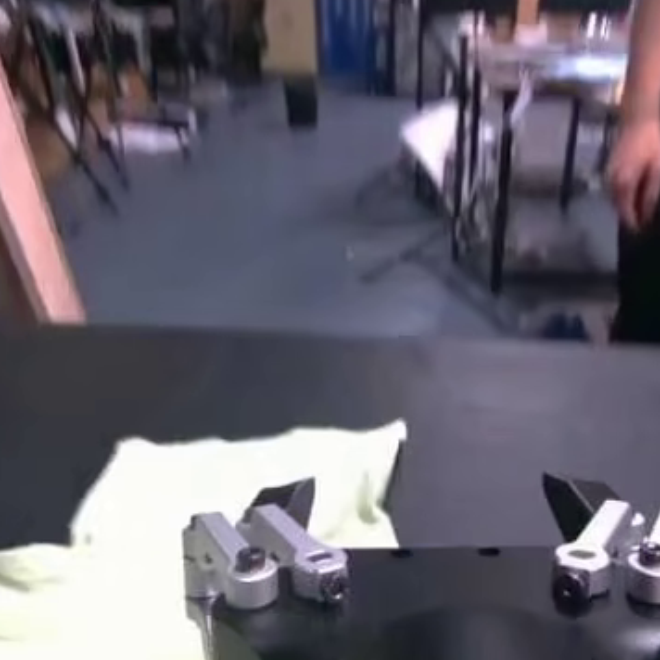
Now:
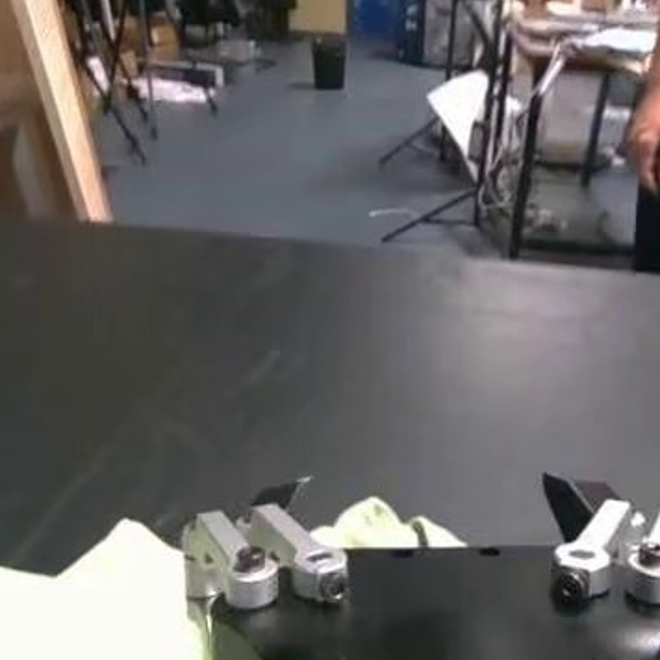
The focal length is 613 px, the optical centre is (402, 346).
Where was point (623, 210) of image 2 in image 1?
[604, 234]
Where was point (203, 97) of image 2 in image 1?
[176, 144]
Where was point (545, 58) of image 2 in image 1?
[514, 90]
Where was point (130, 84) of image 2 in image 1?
[101, 136]
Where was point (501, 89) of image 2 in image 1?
[472, 122]
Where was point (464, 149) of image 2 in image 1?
[439, 183]
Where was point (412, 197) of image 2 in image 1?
[389, 233]
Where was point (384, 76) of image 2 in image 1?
[356, 111]
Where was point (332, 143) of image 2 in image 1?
[307, 183]
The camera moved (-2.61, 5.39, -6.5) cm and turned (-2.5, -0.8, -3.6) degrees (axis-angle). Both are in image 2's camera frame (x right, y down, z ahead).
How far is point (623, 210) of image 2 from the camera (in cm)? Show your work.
In image 1: (604, 234)
Lens distortion: small
With the camera's turn undone = (604, 234) rotated by (2.5, 0.8, 3.6) degrees = (623, 219)
Parallax in y = 219 - 210 = 9 px, too small to triangulate
Estimated depth: about 291.4 cm
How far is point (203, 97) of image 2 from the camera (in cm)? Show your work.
In image 1: (176, 144)
Lens distortion: small
With the camera's turn undone = (176, 144) rotated by (2.5, 0.8, 3.6) degrees = (196, 101)
Parallax in x = 196 - 203 = -7 px, too small to triangulate
Estimated depth: about 432.8 cm
